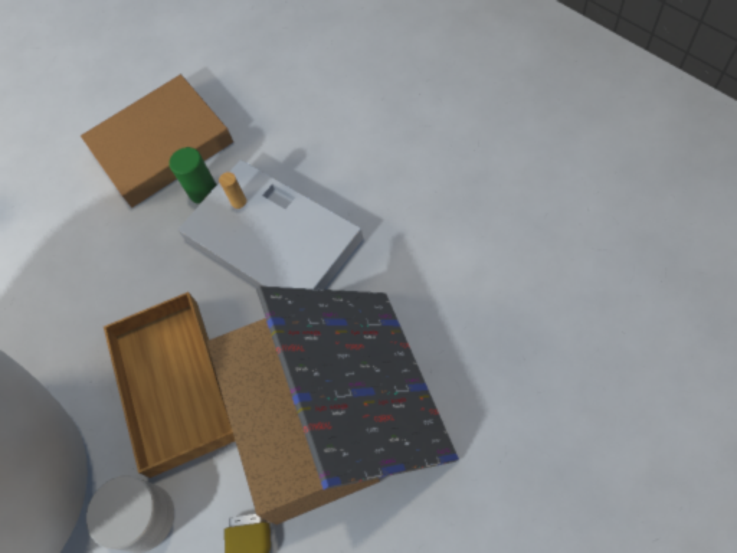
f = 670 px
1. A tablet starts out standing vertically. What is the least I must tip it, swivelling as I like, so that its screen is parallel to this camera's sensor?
63 degrees.
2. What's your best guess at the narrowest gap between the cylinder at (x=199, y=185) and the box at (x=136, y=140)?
1.4 centimetres.
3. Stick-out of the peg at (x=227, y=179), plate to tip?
3.5 centimetres.
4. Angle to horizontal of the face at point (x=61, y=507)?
81 degrees.
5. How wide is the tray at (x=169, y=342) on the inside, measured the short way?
6.9 centimetres.
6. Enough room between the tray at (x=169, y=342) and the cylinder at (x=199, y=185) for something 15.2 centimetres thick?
No.
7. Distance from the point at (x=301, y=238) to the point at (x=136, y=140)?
19.2 centimetres.
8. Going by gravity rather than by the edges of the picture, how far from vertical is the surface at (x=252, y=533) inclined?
90 degrees.
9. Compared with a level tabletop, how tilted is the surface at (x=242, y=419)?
0 degrees.
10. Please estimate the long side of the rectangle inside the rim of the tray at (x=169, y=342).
12.0 centimetres.
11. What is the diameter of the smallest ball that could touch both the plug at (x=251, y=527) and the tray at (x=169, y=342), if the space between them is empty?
5.2 centimetres.
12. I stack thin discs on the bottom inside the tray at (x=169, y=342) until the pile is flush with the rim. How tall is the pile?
2.0 centimetres.
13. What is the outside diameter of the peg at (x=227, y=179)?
1.4 centimetres.
